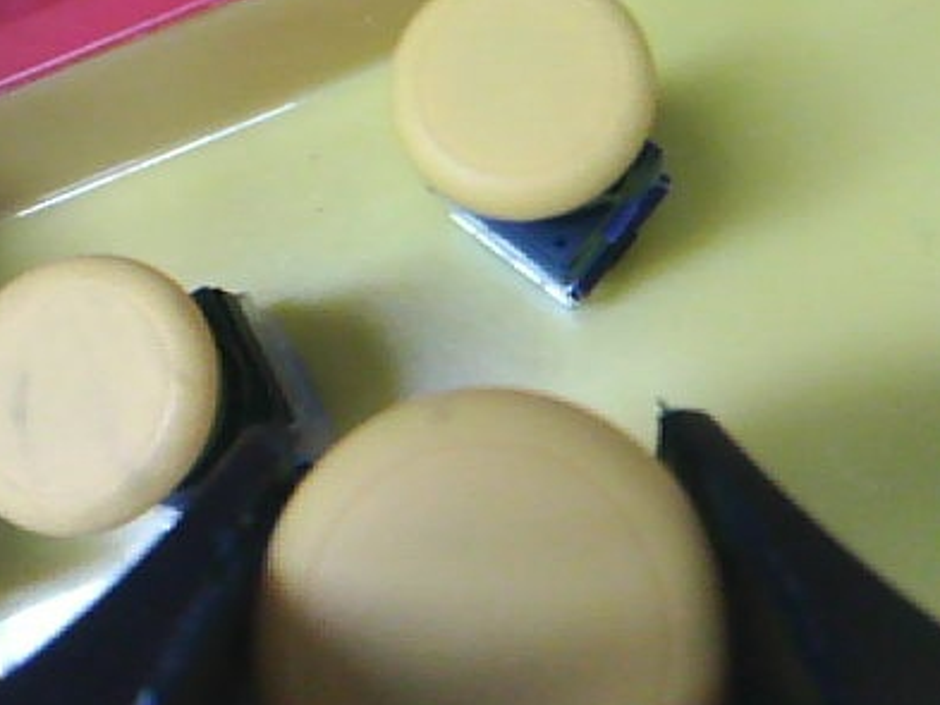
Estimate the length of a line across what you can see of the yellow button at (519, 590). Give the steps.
Physical size: about 3.4 cm
Endpoints: (261, 590), (718, 590)
Size in pixels = 718 - 261 = 457 px
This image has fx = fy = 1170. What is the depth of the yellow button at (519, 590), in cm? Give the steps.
Depth = focal length * physical size / size in pixels = 1170 * 3.4 / 457 = 8.7 cm
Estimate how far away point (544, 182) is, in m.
0.16
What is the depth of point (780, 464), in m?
0.22
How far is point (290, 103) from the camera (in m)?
0.25
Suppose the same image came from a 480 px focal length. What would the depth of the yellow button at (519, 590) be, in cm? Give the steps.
Depth = focal length * physical size / size in pixels = 480 * 3.4 / 457 = 3.6 cm
